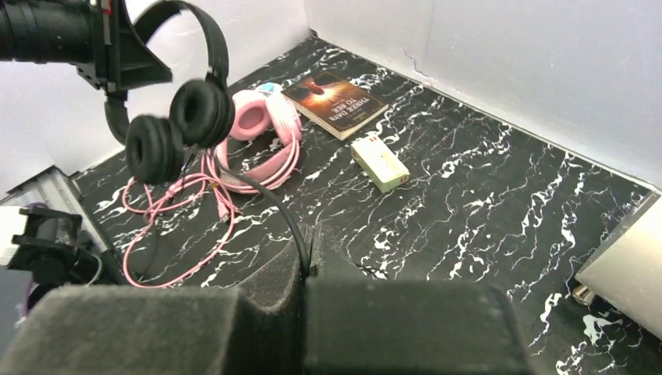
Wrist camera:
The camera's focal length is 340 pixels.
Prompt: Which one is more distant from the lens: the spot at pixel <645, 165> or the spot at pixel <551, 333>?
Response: the spot at pixel <645, 165>

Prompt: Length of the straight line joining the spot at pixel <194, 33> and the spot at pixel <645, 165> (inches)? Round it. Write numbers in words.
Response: thirty-seven inches

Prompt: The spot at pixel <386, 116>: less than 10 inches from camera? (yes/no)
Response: no

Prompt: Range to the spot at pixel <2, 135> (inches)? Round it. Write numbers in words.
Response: twenty-five inches

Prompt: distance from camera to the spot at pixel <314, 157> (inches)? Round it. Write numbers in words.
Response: twenty-seven inches

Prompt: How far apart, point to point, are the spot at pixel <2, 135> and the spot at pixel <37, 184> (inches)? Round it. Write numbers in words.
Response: five inches

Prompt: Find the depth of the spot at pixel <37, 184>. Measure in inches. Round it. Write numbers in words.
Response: twenty-eight inches

